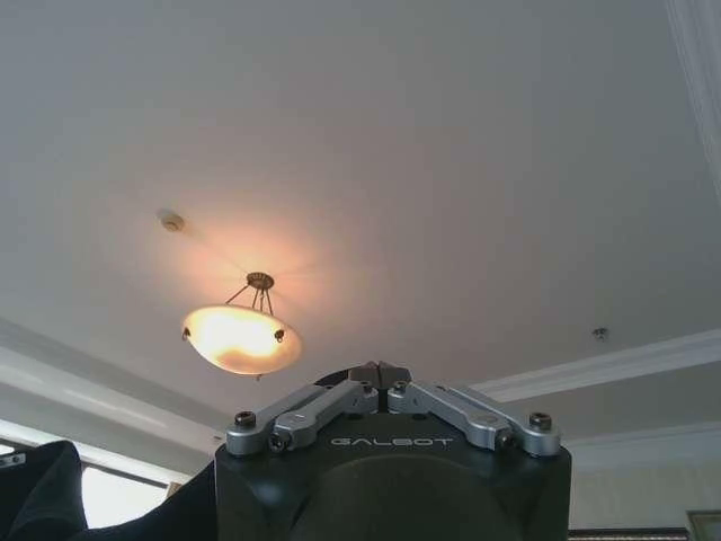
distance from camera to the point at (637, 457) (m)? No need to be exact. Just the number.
3.3
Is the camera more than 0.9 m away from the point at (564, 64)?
Yes
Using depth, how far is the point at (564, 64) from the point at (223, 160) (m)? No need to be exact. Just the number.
1.2
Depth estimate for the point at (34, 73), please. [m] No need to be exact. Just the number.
1.4
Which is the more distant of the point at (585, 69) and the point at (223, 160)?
point at (223, 160)
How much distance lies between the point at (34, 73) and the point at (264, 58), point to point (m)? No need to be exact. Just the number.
0.7
